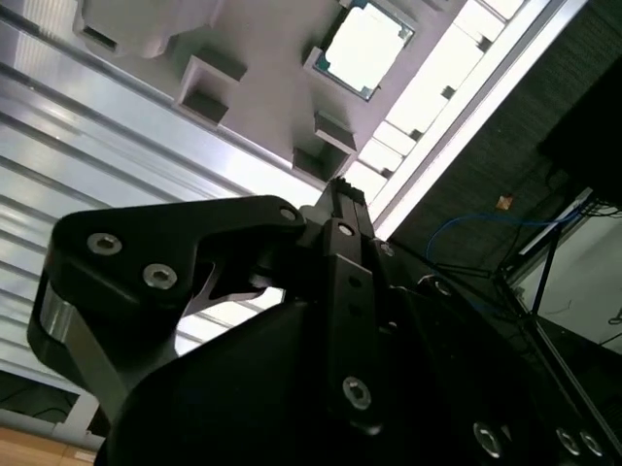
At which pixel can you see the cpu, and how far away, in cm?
(367,47), 26.0 cm

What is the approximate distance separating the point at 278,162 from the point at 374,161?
0.270ft

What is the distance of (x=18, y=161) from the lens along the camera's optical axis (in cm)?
32.7

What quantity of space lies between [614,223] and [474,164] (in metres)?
0.459

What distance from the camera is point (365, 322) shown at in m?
0.084

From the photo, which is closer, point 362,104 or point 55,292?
point 55,292

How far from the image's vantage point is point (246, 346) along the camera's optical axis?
0.240 ft

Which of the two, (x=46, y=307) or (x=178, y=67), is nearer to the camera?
(x=46, y=307)

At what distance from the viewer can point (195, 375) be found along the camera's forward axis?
2.47 inches

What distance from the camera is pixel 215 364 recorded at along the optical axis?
66 millimetres

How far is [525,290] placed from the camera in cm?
131.3

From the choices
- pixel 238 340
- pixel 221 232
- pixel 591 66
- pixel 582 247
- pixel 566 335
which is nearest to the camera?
pixel 238 340

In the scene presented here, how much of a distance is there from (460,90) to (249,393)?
0.297 meters

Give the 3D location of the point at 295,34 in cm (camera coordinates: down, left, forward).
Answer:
(-13.8, 1.0, 26.8)

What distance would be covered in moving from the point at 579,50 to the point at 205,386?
1329 millimetres

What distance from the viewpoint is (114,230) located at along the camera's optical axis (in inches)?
3.18

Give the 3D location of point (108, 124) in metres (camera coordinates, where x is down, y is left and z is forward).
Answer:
(-0.087, 0.164, 0.311)

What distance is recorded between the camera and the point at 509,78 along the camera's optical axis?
0.290m
